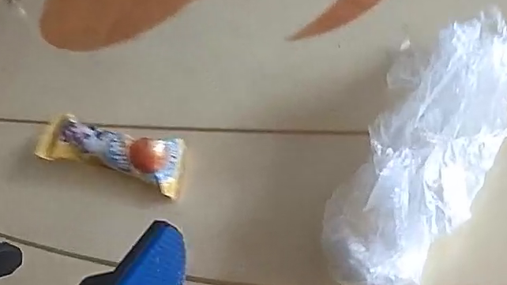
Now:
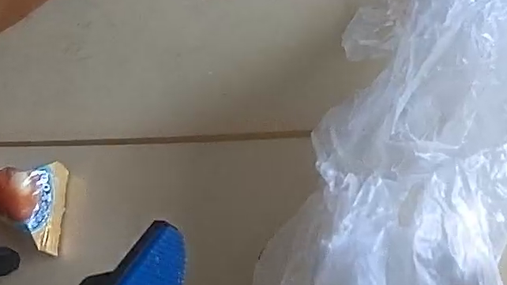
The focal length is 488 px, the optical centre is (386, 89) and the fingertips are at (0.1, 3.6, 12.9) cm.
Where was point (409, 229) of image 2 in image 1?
[422, 171]
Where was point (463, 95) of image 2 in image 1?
[456, 109]
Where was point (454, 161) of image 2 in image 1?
[448, 141]
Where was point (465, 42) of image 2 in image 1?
[458, 79]
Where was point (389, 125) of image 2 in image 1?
[414, 122]
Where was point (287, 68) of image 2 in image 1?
[347, 92]
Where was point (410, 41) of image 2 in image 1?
[428, 77]
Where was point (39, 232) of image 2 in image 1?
[166, 182]
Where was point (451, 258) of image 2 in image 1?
[443, 189]
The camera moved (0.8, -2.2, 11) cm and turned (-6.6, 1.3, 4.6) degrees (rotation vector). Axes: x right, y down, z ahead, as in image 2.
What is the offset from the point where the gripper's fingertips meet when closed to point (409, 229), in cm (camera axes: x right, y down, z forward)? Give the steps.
In image 1: (422, 171)
Lens distortion: small
Without the rotation = (422, 171) rotated by (6.6, -1.3, -4.6) degrees = (415, 111)
Parallax in y = 111 - 229 = -118 px
Pixels from centre = 111 - 89 = 22 px
Depth = (focal length × move down - pixels from centre × move ahead) / parallax = (488 × (-2.2) - 22 × 11) / (-118) = (-1073.6 - 242) / (-118) = -1315.6 / (-118) = 11.1 cm
Right of the camera = (x - centre x) × depth / focal length = (409 - 386) × 11.1 / 488 = 0.5 cm
Down from the camera = (y - centre y) × depth / focal length = (229 - 89) × 11.1 / 488 = 3.2 cm
Offset = (right, down, depth) - fingertips = (0.5, 3.2, 11.1) - (0.1, 3.6, 12.9) = (0.4, -0.4, -1.8) cm
Between the fingers? yes
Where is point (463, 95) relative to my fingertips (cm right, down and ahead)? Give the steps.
In image 1: (456, 109)
Lens distortion: small
Without the rotation = (456, 109) rotated by (6.6, -1.3, -4.6) degrees = (444, 48)
Parallax in y = 48 - 95 = -47 px
Pixels from centre = 48 - 89 = -41 px
Depth = (focal length × move down - pixels from centre × move ahead) / parallax = (488 × (-2.2) - (-41) × 11) / (-47) = (-1073.6 - (-451)) / (-47) = -622.6 / (-47) = 13.2 cm
Right of the camera = (x - centre x) × depth / focal length = (463 - 386) × 13.2 / 488 = 2.1 cm
Down from the camera = (y - centre y) × depth / focal length = (95 - 89) × 13.2 / 488 = 0.2 cm
Offset = (right, down, depth) - fingertips = (2.1, 0.2, 13.2) - (0.1, 3.6, 12.9) = (2.0, -3.4, 0.3) cm
Between the fingers? no
